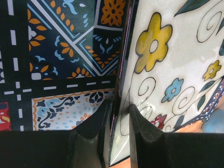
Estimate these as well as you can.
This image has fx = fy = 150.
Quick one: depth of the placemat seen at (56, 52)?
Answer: It's about 0.104 meters away.
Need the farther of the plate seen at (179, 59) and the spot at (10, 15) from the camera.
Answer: Farther: the plate seen at (179, 59)
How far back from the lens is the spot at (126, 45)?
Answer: Maybe 0.111 meters.
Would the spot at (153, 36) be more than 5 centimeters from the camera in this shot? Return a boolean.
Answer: true
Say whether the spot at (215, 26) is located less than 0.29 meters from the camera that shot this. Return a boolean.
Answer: true
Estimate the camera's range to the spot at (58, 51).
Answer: Somewhere near 0.105 meters.
